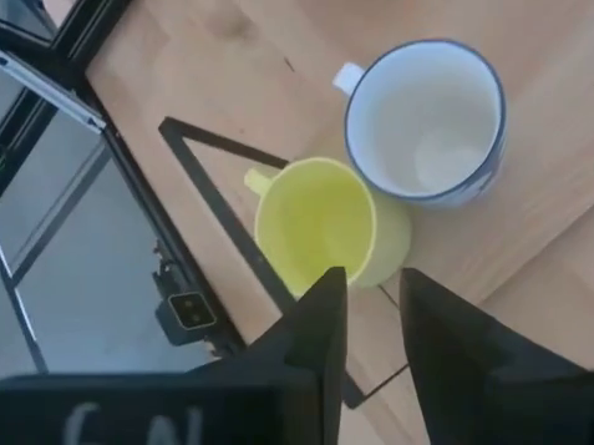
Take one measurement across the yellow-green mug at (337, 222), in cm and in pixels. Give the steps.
Actual size ≈ 10.1 cm
Endpoints: (254, 237), (406, 211)
Size in pixels = √((406 − 254)² + (237 − 211)²) = 154 px
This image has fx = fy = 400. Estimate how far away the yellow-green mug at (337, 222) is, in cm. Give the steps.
Depth = focal length × actual size / size in pixels = 400 × 10.1 / 154 = 26.2 cm
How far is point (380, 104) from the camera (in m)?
0.23
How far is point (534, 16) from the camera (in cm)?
29.2
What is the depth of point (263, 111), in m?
0.45
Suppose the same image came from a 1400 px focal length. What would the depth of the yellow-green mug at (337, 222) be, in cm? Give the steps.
Depth = focal length × actual size / size in pixels = 1400 × 10.1 / 154 = 91.8 cm
